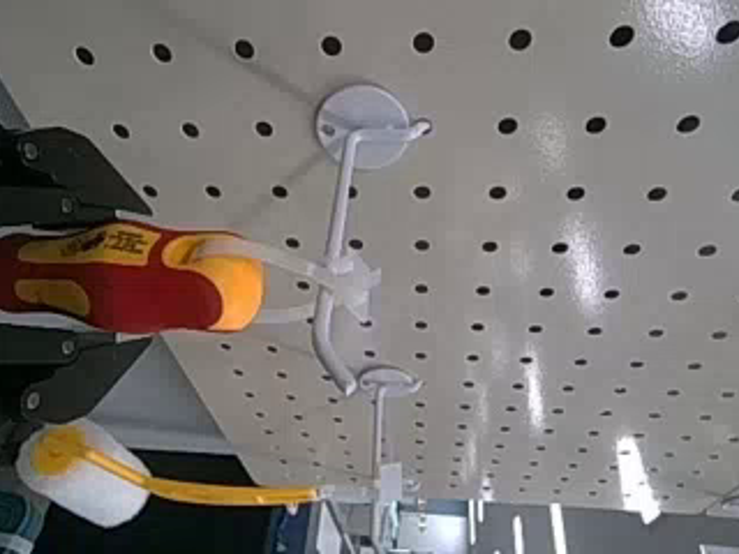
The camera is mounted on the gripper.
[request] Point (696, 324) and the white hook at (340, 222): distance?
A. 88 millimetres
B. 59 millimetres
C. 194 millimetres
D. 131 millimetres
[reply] C
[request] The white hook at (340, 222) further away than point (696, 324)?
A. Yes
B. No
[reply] B
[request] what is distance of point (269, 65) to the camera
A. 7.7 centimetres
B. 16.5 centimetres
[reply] B
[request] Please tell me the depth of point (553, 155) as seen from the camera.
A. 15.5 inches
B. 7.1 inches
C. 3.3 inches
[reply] B
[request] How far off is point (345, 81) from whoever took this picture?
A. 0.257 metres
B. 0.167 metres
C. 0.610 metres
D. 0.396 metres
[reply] B
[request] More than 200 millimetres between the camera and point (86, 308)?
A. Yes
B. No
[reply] B
